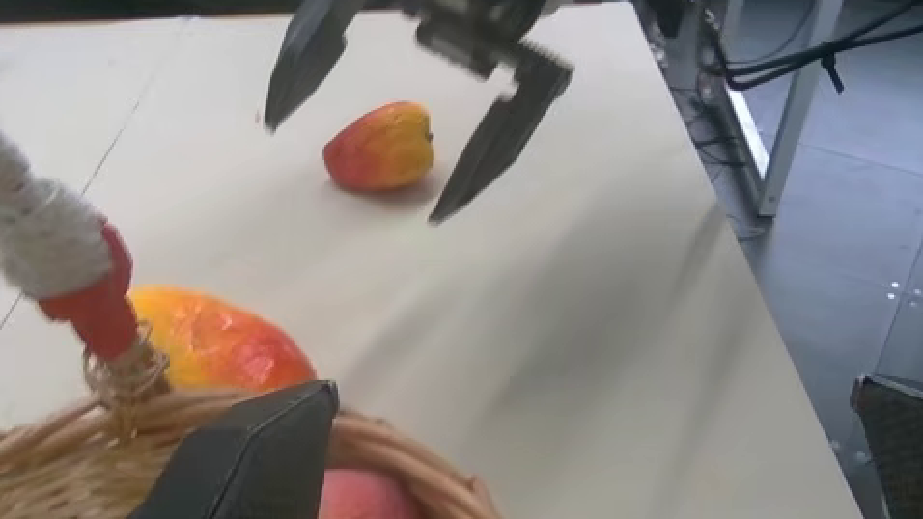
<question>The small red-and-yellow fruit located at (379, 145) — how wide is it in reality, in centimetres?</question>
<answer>~4.9 centimetres.</answer>
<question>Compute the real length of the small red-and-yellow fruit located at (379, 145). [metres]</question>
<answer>~0.069 metres.</answer>
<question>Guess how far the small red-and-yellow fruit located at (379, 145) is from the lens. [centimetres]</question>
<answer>~45.5 centimetres.</answer>
